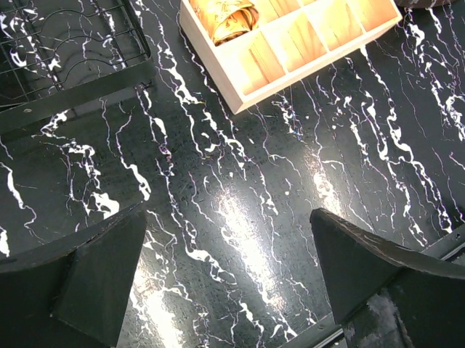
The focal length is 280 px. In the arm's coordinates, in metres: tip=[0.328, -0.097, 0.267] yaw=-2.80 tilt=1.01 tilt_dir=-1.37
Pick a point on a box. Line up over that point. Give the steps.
Box: at (301, 35)
Spot straight below the gripper: (190, 213)
Error right in the picture ≈ 0.156 m
Error up in the picture ≈ 0.272 m
Picture right, in the arm's axes = (cos(yaw), sin(yaw)) = (cos(-2.80), sin(-2.80)) = (-0.942, -0.335)
Picture up, in the arm's axes = (-sin(yaw), cos(yaw)) = (0.335, -0.942)
Move = error right · picture right + error up · picture up = 0.156 · (-0.942, -0.335) + 0.272 · (0.335, -0.942) = (-0.056, -0.308) m
Goal = tip + move = (0.328, -0.097) + (-0.056, -0.308) = (0.272, -0.405) m
Length of the move = √((-0.056)² + (-0.308)²) = 0.313 m
Lined up to begin with (within 0.02 m)? 0.313 ≥ 0.02, so no
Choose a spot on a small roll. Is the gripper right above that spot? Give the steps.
Small roll: at (227, 19)
Spot straight below the gripper: (190, 213)
Error right in the picture ≈ 0.033 m
Error up in the picture ≈ 0.250 m
Picture right, in the arm's axes = (cos(yaw), sin(yaw)) = (cos(-2.80), sin(-2.80)) = (-0.942, -0.335)
Picture up, in the arm's axes = (-sin(yaw), cos(yaw)) = (0.335, -0.942)
Move = error right · picture right + error up · picture up = 0.033 · (-0.942, -0.335) + 0.250 · (0.335, -0.942) = (0.053, -0.247) m
Goal = tip + move = (0.328, -0.097) + (0.053, -0.247) = (0.381, -0.344) m
Length of the move = √(0.053² + (-0.247)²) = 0.253 m
Lined up (within 0.02 m)? 0.253 ≥ 0.02, so no
